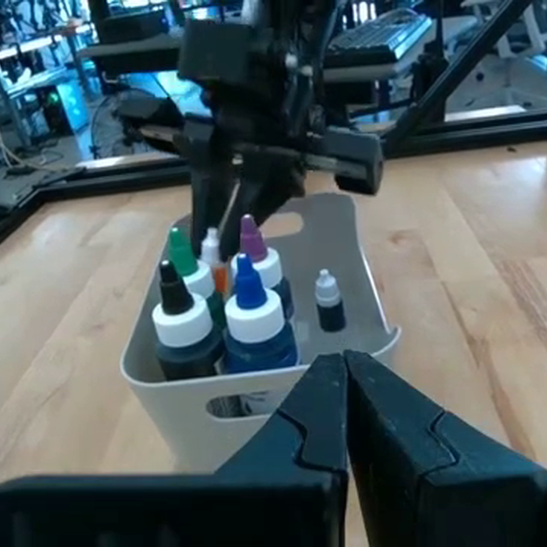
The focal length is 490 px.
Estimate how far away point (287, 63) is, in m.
0.291
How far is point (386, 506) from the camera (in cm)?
7.5
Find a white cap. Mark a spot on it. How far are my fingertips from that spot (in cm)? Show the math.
Where the fingertips would meet: at (338, 365), depth: about 11.0 cm
White cap: at (183, 328), depth: about 23.6 cm
Ahead = object depth - fingertip depth = 23.6 - 11.0 = 12.6 cm
Right of the fingertips: about -6.3 cm
Down from the fingertips: about 0.5 cm
Distance = sqrt(ahead^2 + right^2 + down^2) = sqrt(12.6^2 + (-6.3)^2 + 0.5^2) = 14.1 cm
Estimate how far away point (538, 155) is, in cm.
60.4
